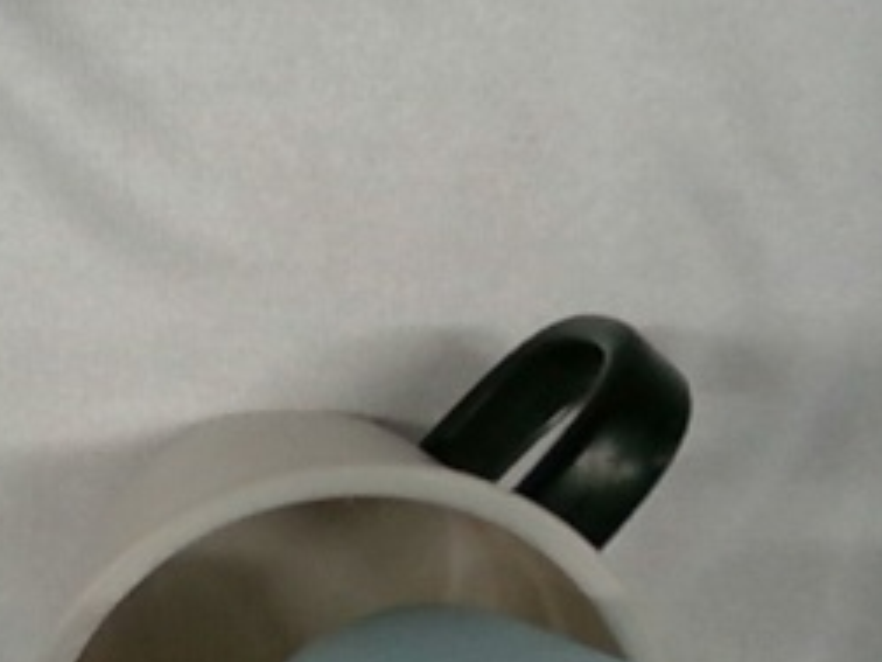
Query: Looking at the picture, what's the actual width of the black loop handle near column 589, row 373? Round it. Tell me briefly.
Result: Roughly 0.03 m.
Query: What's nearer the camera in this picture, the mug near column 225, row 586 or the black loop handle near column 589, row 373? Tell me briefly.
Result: the black loop handle
